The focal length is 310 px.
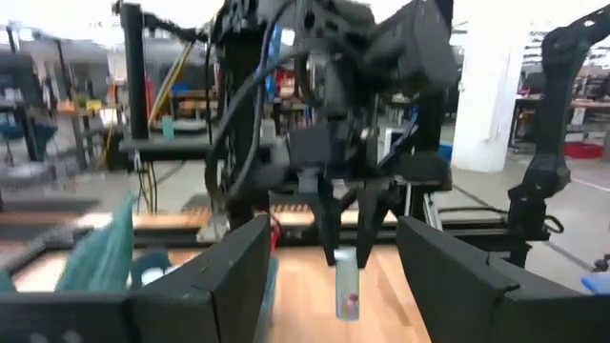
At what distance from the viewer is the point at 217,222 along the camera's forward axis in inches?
25.92

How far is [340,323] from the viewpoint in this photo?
0.411 meters

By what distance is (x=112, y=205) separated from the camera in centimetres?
283.1

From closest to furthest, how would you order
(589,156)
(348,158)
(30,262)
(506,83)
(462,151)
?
(348,158)
(30,262)
(506,83)
(462,151)
(589,156)

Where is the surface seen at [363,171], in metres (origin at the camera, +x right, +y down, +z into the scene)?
(0.050, -0.003, 0.275)

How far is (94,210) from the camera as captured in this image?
2726 millimetres

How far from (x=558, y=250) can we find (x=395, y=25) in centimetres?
270.4

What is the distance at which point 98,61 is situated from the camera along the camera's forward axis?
13.290ft

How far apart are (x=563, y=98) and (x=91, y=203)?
343.2 cm

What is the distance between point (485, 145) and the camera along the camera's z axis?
369.6 cm

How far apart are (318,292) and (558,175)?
515 millimetres

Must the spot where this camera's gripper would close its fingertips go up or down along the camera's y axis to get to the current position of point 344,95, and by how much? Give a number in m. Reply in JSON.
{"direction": "up", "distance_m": 0.091}

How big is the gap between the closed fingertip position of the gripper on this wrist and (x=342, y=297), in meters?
0.194

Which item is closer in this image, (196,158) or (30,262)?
(30,262)

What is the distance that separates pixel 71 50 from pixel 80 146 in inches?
50.66

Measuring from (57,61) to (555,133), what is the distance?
5.051m

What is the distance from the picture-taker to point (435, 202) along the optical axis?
0.586m

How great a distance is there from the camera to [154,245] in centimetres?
59.6

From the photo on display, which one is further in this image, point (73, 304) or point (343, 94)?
point (343, 94)

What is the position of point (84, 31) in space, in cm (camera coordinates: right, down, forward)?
(-291.4, -185.9, 398.0)

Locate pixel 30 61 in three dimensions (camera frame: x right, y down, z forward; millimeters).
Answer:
(-2876, -1174, 3175)

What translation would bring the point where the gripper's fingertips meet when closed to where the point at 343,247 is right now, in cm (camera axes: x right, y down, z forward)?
(5.9, 12.1, 48.2)

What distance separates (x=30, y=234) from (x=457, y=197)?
3.688m

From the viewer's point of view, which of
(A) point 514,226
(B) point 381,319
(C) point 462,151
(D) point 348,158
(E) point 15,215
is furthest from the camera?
(C) point 462,151

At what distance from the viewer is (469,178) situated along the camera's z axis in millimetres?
3759

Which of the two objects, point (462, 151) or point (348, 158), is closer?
point (348, 158)

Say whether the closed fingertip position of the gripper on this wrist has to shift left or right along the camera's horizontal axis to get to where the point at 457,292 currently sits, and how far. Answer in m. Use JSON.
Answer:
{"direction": "right", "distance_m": 0.025}
